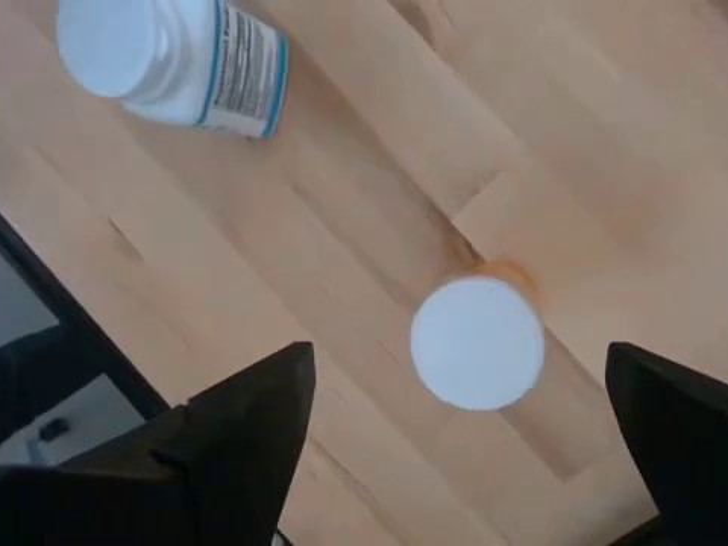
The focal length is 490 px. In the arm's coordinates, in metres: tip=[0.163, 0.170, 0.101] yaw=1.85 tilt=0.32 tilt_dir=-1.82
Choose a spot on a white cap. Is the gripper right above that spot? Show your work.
White cap: at (475, 331)
Going straight down, the gripper lands at: (496, 302)
Gap right in the image: about -0.006 m
Gap up in the image: about -0.010 m
Image right, in the arm's axes = (cos(yaw), sin(yaw)) = (cos(1.85), sin(1.85)) = (-0.276, 0.961)
Image up, in the arm's axes = (-sin(yaw), cos(yaw)) = (-0.961, -0.276)
Move = gap right * image right + gap up * image up = -0.006 * (-0.276, 0.961) + (-0.010) * (-0.961, -0.276) = (0.011, -0.003) m
Goal = tip + move = (0.163, 0.170) + (0.011, -0.003) = (0.174, 0.167) m
Length of the move = sqrt(0.011^2 + (-0.003)^2) = 0.011 m
Lined up (within 0.02 m)? 0.011 < 0.02, so yes
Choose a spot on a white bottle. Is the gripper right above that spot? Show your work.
White bottle: at (182, 58)
Going straight down, the gripper lands at: (496, 302)
Gap right in the image: about -0.107 m
Gap up in the image: about 0.079 m
Image right, in the arm's axes = (cos(yaw), sin(yaw)) = (cos(1.85), sin(1.85)) = (-0.276, 0.961)
Image up, in the arm's axes = (-sin(yaw), cos(yaw)) = (-0.961, -0.276)
Move = gap right * image right + gap up * image up = -0.107 * (-0.276, 0.961) + 0.079 * (-0.961, -0.276) = (-0.046, -0.125) m
Goal = tip + move = (0.163, 0.170) + (-0.046, -0.125) = (0.117, 0.045) m
Length of the move = sqrt((-0.046)^2 + (-0.125)^2) = 0.133 m
Lined up (within 0.02 m)? 0.133 >= 0.02, so no
